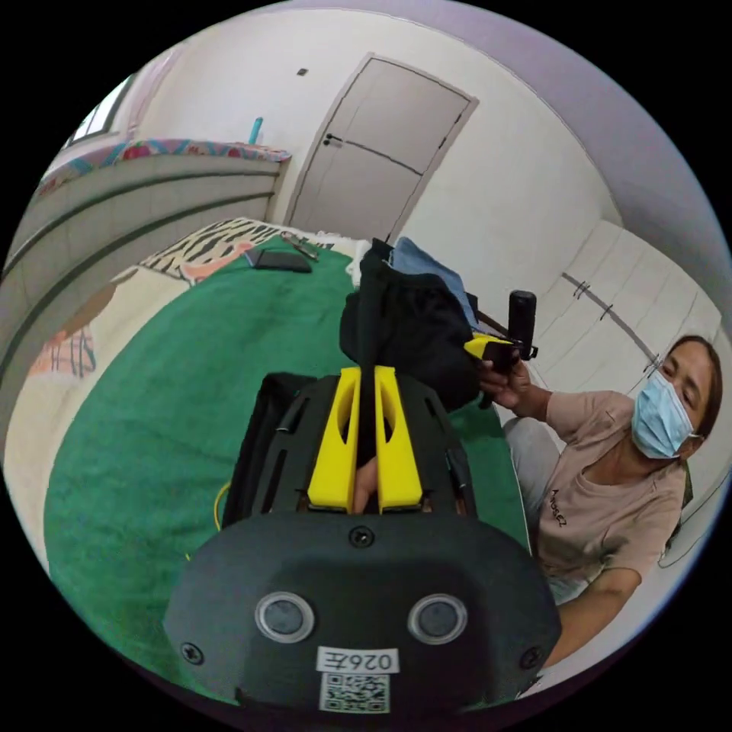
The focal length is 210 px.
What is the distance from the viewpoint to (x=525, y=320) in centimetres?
26.5

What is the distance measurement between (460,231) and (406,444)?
2.434 metres

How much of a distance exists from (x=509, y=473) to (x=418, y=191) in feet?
7.625

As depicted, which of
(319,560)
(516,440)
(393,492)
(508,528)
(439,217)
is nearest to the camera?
(319,560)

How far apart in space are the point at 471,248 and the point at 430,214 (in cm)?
57.3

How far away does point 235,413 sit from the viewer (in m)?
0.210

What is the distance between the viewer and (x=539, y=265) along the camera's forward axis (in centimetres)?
190.9

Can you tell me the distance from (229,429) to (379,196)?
228.8 cm

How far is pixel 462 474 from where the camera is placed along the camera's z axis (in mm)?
68

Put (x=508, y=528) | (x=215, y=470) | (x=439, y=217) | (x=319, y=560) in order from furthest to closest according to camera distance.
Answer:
(x=439, y=217), (x=508, y=528), (x=215, y=470), (x=319, y=560)

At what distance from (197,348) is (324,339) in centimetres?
19.5

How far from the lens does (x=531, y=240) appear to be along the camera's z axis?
67.62 inches

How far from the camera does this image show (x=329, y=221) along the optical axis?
1.830m

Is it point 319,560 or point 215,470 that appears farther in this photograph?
point 215,470

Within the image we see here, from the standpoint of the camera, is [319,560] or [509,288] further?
[509,288]

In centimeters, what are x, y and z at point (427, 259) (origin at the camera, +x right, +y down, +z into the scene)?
(18.5, -36.0, 61.9)

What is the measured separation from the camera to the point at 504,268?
2019 mm

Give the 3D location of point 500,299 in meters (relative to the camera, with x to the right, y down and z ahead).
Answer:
(1.643, -0.913, 2.308)

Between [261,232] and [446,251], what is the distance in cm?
203.0

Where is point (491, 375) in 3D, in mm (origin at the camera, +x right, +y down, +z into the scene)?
(185, 5, 295)

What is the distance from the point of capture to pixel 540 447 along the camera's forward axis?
34.6 cm

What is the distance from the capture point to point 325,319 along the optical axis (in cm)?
38.8

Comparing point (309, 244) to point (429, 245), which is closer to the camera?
point (309, 244)
